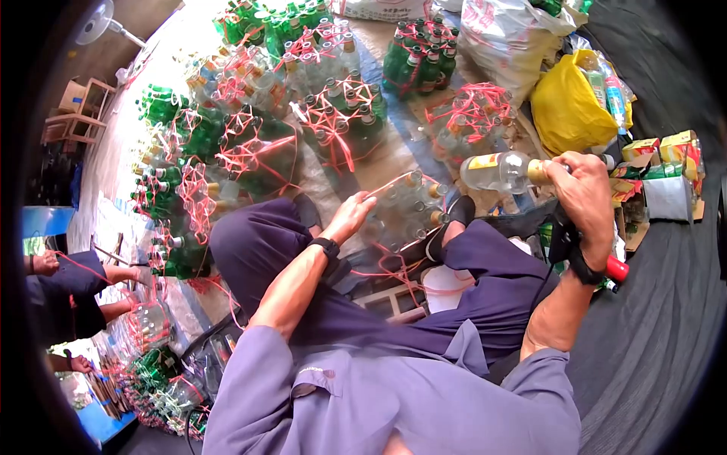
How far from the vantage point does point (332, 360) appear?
308 millimetres

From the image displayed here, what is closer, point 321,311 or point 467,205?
point 321,311

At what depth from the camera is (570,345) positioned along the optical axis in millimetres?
227

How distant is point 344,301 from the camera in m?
0.462

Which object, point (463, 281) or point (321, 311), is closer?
point (321, 311)

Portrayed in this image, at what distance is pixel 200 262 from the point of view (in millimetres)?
694

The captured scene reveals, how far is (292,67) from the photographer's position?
1.786 feet

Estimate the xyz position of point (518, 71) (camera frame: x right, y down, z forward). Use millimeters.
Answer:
(513, -578, 602)

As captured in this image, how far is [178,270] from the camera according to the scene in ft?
2.054

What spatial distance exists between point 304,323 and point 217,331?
2.360ft

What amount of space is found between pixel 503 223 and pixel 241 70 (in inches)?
41.30

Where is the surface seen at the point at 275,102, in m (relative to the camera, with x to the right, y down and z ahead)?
(-0.363, -0.438, 0.674)

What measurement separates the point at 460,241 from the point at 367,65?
733mm

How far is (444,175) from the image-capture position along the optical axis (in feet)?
2.574

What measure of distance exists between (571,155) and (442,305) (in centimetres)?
68.5

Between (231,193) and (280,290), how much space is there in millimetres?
520

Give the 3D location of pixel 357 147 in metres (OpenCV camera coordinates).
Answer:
(-0.067, -0.245, 0.687)

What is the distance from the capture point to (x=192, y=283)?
764 mm

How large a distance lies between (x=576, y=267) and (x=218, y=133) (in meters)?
0.944

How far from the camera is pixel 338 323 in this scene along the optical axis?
1.457 feet
